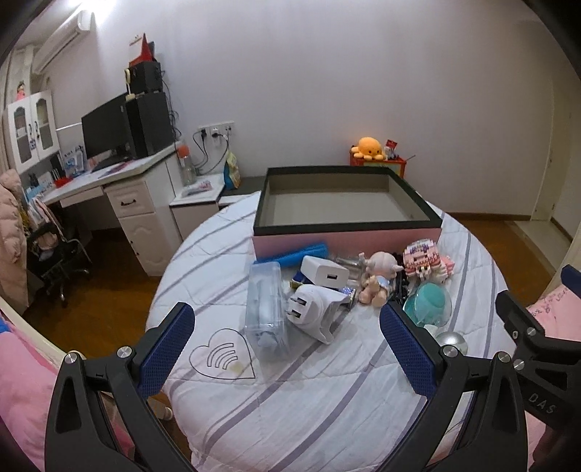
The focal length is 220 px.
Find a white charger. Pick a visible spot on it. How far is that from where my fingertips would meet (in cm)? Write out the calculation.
Where the fingertips would meet: pixel (284, 297), depth ~ 13.1 cm
White charger: pixel (323, 272), depth ~ 23.5 cm
Ahead = object depth - fingertip depth = 23.5 - 13.1 = 10.4 cm
Right of the fingertips ~ 4.2 cm
Down from the fingertips ~ 0.1 cm
Distance = sqrt(ahead**2 + right**2 + down**2) = sqrt(10.4**2 + 4.2**2 + 0.1**2) = 11.2 cm
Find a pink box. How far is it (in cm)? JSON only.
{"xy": [356, 210], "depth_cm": 41.0}
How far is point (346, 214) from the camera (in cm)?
40.5
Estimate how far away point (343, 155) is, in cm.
137.8
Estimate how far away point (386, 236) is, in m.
0.290
